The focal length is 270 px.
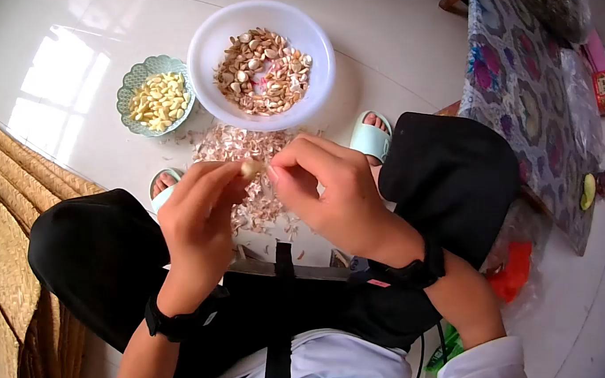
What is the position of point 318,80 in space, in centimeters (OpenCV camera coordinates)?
(4.4, -25.9, 61.9)

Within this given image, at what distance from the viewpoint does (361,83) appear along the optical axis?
0.68 meters

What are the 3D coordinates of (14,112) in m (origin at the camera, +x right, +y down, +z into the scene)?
(-2.478, -0.648, 1.268)

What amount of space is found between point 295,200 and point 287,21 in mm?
575

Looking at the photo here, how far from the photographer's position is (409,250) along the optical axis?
207mm

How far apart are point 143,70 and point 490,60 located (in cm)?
76.6

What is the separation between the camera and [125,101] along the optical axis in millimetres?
545

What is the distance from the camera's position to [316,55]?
61.3 centimetres

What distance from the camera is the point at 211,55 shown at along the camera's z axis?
0.60 metres

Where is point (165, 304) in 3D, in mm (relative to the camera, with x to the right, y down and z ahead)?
(-117, 105, 203)

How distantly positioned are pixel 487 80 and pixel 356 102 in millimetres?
389

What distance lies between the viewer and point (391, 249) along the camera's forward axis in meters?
0.20

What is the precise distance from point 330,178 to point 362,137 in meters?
0.50

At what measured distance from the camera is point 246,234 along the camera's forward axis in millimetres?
655

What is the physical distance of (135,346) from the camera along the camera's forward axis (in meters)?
0.20

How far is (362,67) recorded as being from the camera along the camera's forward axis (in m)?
0.68
